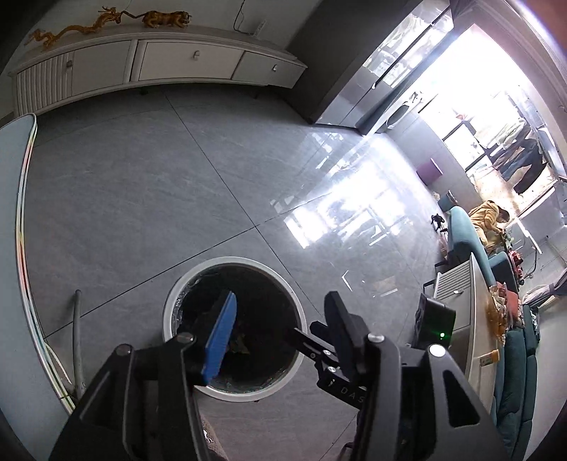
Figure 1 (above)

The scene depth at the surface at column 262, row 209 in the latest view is eighty-four centimetres.
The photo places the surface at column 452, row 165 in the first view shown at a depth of two hundred fifty-three centimetres.
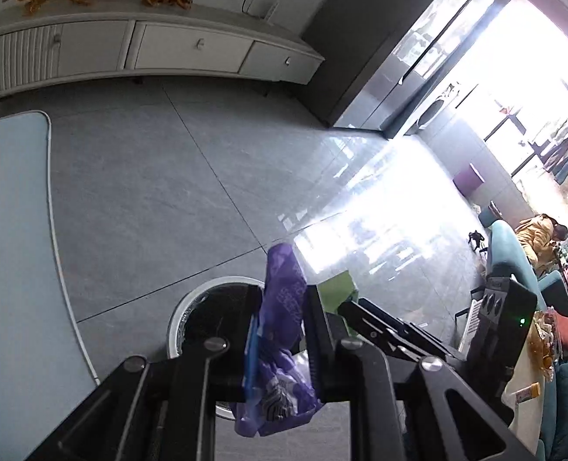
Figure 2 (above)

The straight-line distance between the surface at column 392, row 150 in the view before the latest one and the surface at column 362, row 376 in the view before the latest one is three hundred twenty-seven centimetres.
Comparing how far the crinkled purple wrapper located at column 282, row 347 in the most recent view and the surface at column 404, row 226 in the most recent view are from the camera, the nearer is the crinkled purple wrapper located at column 282, row 347 in the most recent view.
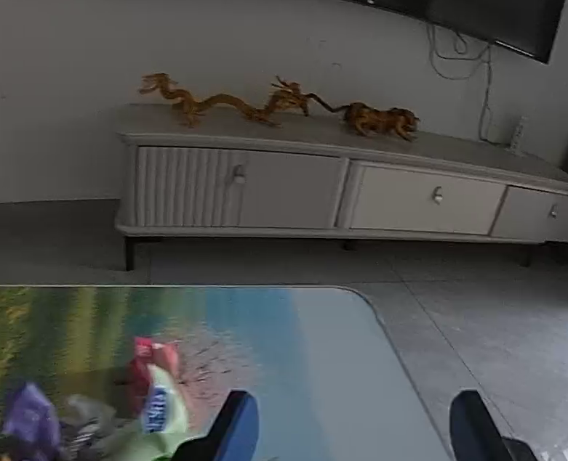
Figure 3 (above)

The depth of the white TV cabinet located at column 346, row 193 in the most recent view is one hundred thirty-one centimetres.
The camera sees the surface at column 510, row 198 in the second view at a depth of two hundred sixty centimetres.
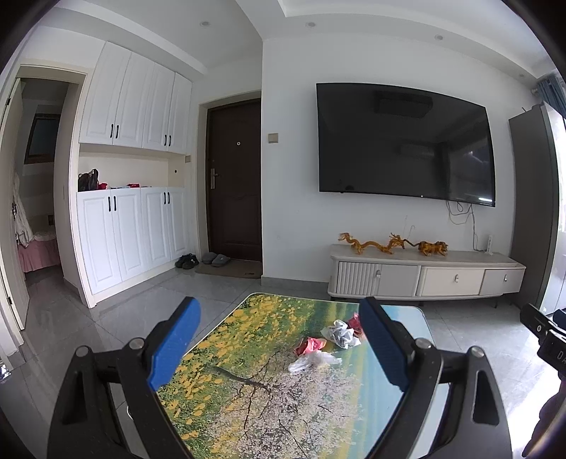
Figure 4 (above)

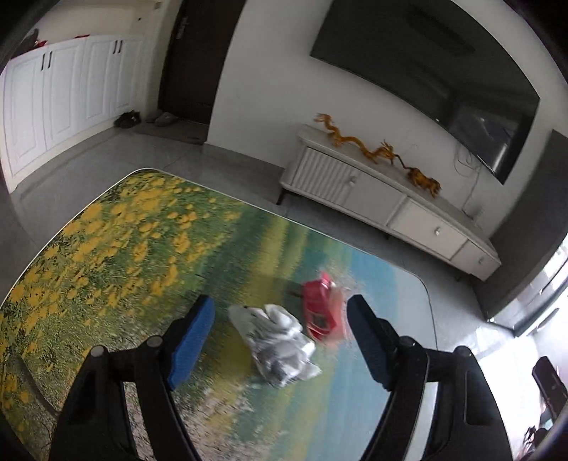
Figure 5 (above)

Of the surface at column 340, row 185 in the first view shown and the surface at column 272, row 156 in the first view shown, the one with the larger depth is the surface at column 340, row 185 in the first view shown.
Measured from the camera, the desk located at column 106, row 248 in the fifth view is twenty-one centimetres away.
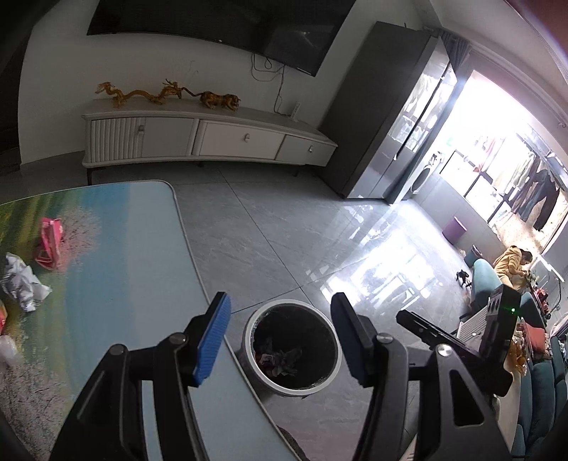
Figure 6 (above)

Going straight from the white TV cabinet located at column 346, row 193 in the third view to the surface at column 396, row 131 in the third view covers twenty-nine centimetres.
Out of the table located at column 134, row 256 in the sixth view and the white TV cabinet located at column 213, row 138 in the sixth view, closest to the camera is the table.
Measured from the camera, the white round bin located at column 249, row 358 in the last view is forty centimetres away.
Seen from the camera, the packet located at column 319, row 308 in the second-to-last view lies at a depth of twenty-two centimetres.
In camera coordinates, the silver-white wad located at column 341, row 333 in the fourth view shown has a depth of forty-five centimetres.
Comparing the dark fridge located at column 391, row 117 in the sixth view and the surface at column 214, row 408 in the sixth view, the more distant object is the dark fridge located at column 391, row 117 in the sixth view.
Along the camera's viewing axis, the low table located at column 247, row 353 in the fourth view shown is forty-four centimetres out.
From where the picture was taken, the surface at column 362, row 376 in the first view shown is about six centimetres away.
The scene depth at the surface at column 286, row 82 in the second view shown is one hundred seventy-two centimetres.
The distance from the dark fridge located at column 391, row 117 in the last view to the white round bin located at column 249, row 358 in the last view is one hundred seventy-four centimetres.
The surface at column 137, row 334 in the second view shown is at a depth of fifty-three centimetres.
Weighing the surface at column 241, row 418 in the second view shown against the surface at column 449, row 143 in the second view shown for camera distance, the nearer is the surface at column 241, row 418 in the second view shown.
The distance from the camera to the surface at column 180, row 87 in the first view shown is ninety-nine centimetres.
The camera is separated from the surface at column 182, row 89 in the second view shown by one hundred fifteen centimetres.
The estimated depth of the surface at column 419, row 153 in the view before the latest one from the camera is one hundred seven centimetres.
